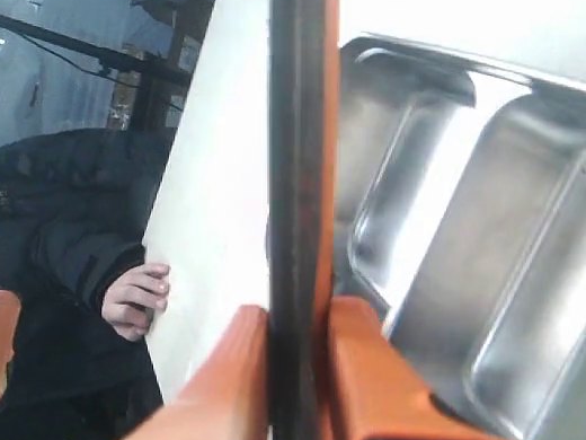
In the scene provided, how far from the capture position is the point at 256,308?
0.372 feet

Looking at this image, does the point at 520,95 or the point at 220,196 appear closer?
the point at 520,95

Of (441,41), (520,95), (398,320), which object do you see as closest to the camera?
(520,95)

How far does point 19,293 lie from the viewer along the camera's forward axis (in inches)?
37.24

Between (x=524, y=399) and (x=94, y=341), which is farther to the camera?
(x=94, y=341)

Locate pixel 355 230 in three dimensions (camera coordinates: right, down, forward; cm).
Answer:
(4.1, 0.7, 36.6)

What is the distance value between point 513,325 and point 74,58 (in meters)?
1.67

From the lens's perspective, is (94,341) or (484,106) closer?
(484,106)

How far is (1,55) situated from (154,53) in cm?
44.6

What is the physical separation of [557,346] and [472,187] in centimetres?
7.3

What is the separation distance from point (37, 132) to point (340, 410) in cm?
184.6

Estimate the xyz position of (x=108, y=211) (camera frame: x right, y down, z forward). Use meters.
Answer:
(-0.357, -0.017, 1.084)

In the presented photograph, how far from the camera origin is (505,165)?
0.23 m

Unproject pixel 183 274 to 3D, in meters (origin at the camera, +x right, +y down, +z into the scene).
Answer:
(-0.131, 0.065, 0.669)

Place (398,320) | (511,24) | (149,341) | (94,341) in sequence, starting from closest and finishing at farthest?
(398,320) → (511,24) → (149,341) → (94,341)

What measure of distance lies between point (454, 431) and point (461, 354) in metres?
0.20

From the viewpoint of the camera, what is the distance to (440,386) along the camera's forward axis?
26.4 centimetres

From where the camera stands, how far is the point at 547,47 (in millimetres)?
271

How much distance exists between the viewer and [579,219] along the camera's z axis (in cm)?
23.3

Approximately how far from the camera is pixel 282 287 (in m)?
0.10

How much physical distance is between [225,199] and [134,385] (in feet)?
1.78

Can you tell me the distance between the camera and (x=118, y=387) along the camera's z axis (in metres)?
0.98

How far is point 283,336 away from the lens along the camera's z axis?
0.344ft
